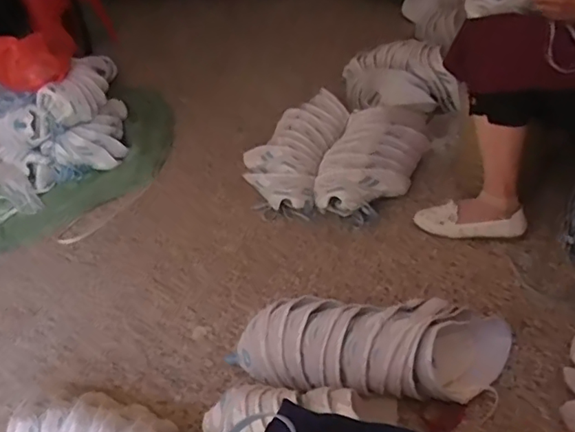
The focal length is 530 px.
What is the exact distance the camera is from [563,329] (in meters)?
0.976

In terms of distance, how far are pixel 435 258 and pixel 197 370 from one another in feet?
1.822

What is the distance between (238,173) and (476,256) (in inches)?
26.44

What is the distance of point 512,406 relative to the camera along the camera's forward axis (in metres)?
0.883

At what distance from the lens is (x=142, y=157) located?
163.6 centimetres

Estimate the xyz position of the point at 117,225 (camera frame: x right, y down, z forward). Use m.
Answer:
(-0.453, 0.025, 1.425)

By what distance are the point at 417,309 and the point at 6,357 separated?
856 millimetres

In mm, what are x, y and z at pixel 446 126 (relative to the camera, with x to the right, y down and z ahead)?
(411, -232, 1376)

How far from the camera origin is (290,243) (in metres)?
1.275

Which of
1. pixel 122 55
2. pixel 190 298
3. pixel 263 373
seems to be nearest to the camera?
pixel 263 373

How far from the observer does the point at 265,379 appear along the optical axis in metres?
0.948

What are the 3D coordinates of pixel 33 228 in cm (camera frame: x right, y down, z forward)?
(-68.6, 3.4, 144.0)

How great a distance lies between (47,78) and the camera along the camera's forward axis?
1.410m

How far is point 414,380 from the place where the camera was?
0.872 m

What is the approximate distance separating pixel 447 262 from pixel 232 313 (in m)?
0.478

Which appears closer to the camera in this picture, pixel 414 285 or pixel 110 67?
pixel 414 285

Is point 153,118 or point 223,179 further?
point 153,118

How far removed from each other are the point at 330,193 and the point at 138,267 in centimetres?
49.6

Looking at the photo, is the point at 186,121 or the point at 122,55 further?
the point at 122,55

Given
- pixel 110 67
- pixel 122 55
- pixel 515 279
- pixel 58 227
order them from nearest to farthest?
1. pixel 515 279
2. pixel 58 227
3. pixel 110 67
4. pixel 122 55

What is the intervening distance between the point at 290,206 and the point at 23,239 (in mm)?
718

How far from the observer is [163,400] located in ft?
3.285

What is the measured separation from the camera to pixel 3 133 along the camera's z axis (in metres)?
1.516
